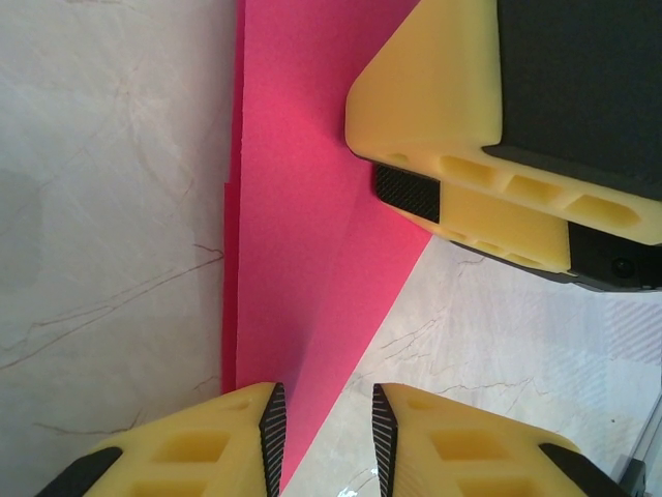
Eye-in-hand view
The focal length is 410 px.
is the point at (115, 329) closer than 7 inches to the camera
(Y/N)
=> Y.
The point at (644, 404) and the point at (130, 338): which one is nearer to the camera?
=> The point at (130, 338).
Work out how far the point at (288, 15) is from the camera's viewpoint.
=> ~3.8 inches.
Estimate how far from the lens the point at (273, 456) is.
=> ~3.3 inches.
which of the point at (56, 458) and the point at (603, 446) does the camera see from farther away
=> The point at (603, 446).
